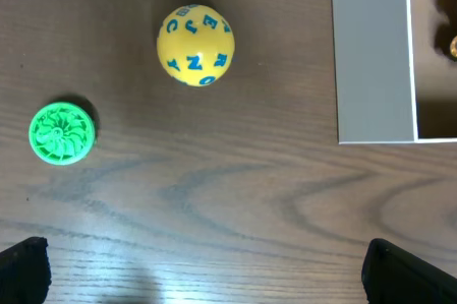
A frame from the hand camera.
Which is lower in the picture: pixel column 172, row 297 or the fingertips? pixel column 172, row 297
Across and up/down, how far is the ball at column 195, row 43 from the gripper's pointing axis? left 4 millimeters, up 28 millimeters
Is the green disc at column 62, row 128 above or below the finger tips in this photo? above
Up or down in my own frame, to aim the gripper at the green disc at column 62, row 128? down
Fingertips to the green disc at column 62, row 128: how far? 212 millimeters
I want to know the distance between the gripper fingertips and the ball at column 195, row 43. 189 millimeters
